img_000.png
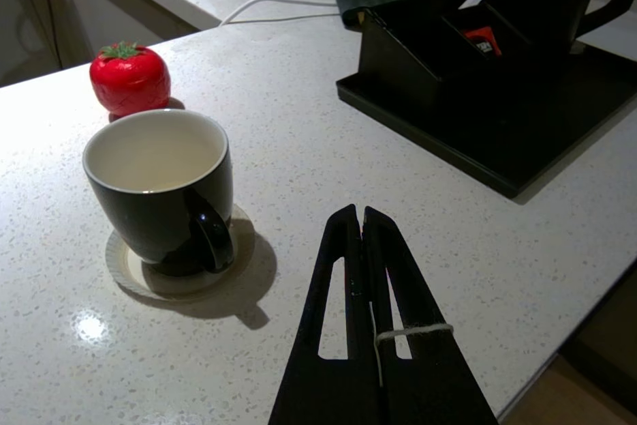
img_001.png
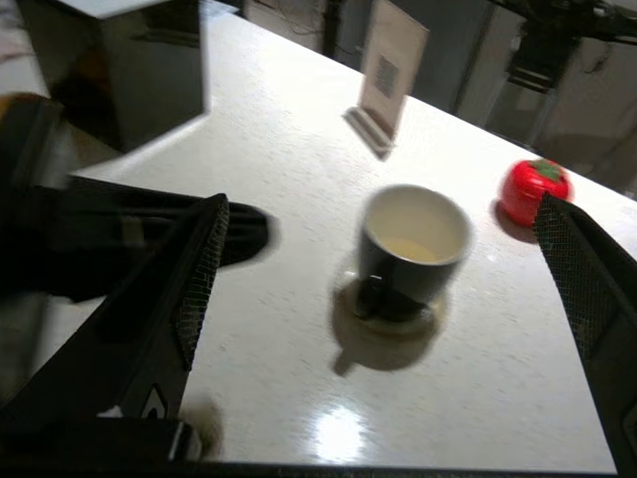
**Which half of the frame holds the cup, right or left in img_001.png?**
right

